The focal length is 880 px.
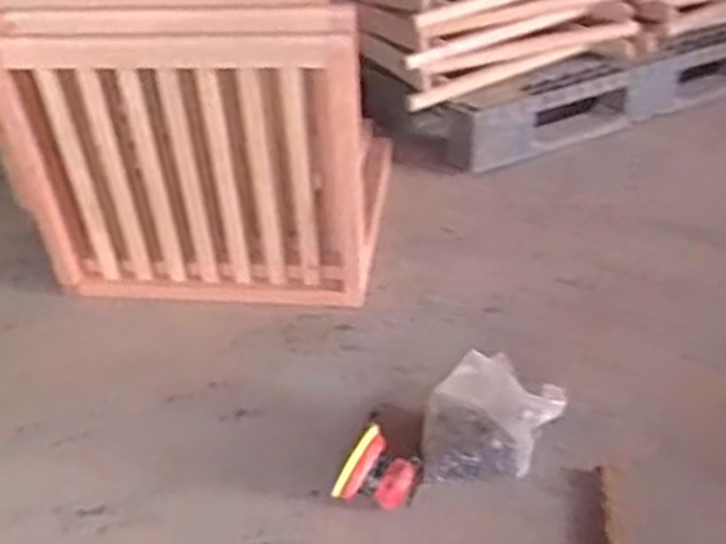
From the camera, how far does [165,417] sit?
1.396m

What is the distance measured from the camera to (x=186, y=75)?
1.373m

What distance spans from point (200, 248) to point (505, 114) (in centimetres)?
79.8

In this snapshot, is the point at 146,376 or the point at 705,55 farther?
the point at 705,55

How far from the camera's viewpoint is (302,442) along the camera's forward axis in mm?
1346

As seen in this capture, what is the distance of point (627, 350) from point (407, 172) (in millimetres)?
774

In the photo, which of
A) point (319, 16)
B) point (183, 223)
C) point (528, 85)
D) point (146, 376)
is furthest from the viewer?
point (528, 85)

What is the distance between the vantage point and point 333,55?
1.322 meters

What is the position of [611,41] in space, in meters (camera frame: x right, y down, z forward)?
(0.578, -0.536, 2.084)

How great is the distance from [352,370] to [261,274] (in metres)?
0.311

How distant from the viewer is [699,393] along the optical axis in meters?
1.390

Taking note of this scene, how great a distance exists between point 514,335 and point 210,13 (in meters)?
0.726

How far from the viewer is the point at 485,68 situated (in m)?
2.041

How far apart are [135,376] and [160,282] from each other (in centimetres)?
27.5

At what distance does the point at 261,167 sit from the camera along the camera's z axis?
1.503 metres

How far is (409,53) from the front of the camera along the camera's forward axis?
2081 millimetres

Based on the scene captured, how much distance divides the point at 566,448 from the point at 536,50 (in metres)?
1.102

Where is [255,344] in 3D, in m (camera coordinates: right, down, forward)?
(-0.188, 0.128, 1.541)

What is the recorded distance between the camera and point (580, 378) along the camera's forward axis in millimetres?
1404

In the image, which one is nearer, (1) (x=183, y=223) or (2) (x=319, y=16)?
(2) (x=319, y=16)

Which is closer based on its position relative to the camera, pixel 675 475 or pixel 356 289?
pixel 675 475

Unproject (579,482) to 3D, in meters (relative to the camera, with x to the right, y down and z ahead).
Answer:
(0.294, 0.287, 1.217)

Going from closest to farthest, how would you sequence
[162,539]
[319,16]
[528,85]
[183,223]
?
[162,539] < [319,16] < [183,223] < [528,85]
